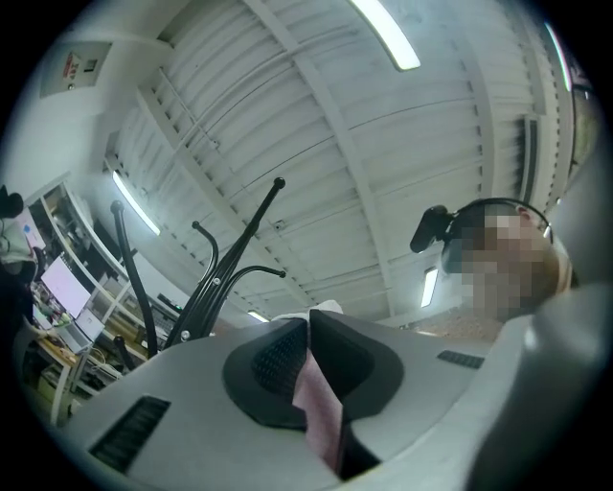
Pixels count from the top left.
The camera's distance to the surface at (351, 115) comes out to 0.97 metres.
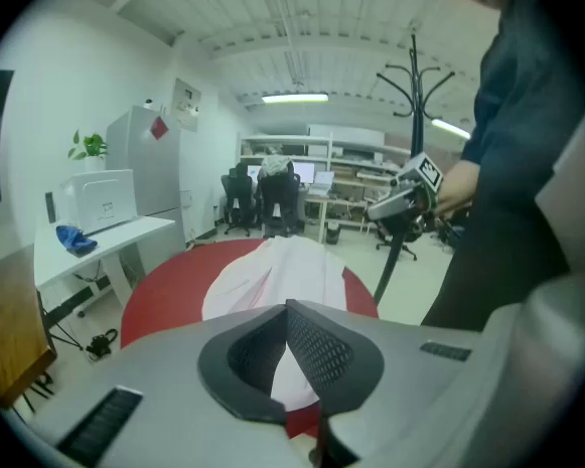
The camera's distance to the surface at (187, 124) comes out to 1.34 metres.
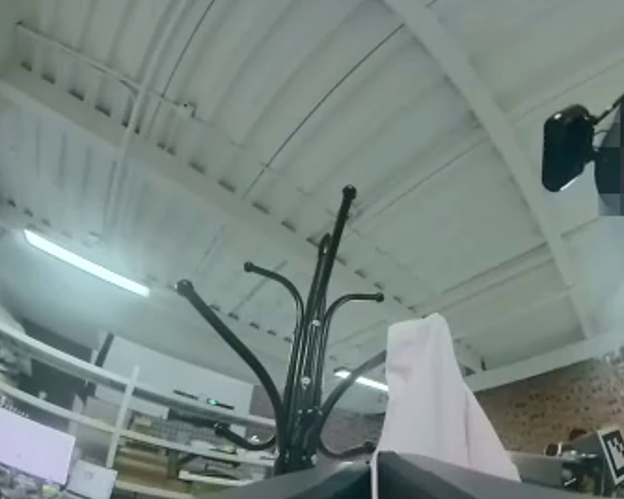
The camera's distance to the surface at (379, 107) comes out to 1.41 metres.
